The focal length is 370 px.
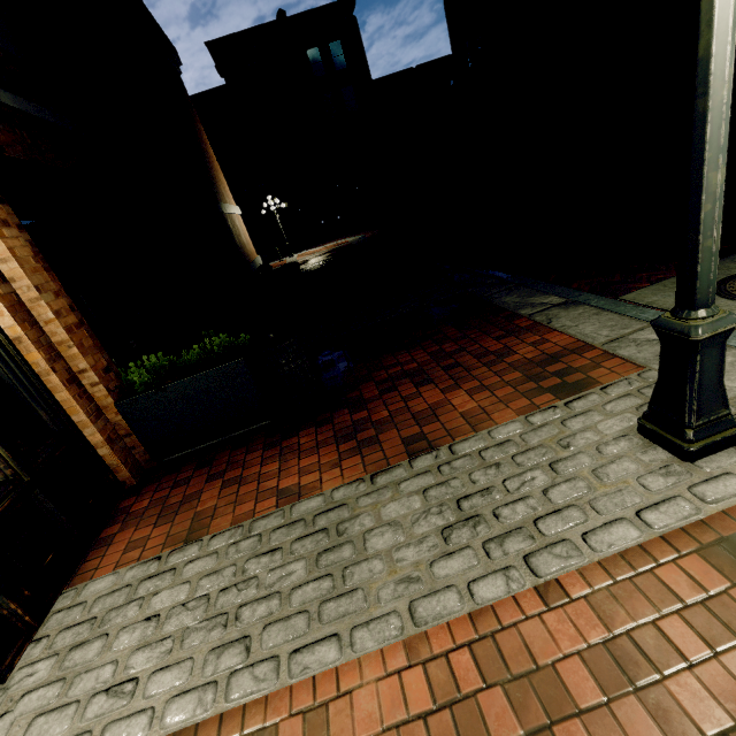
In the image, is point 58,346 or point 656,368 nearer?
point 656,368

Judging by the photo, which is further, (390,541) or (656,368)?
(656,368)

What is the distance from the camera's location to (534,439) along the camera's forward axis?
2.80 meters

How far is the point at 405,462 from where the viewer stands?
9.87 feet

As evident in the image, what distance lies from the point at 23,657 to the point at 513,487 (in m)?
3.47

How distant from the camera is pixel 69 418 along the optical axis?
3689 millimetres

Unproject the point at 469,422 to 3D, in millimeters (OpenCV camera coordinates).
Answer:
(900, 483, 3256)

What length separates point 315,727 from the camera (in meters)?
1.67

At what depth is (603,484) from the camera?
2279 millimetres

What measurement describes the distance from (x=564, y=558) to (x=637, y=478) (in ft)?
2.43

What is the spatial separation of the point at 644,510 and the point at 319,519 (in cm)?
206

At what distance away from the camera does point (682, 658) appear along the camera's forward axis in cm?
151

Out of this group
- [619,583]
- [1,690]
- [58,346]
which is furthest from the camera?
[58,346]

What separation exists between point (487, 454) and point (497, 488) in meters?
0.34

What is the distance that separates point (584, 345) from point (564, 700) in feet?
10.3

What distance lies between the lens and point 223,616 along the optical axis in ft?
7.45

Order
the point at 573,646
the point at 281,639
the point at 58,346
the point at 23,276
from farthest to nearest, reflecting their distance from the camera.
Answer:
the point at 58,346
the point at 23,276
the point at 281,639
the point at 573,646

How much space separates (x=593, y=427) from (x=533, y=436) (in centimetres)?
43

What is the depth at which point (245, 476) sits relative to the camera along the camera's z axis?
3.57 metres

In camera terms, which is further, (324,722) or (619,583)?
(619,583)

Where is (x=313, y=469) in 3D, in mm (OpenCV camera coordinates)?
(-496, 924, 3342)

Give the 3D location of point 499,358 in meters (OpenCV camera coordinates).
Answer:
(1.47, -0.11, 4.11)

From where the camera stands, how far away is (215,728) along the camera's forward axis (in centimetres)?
178
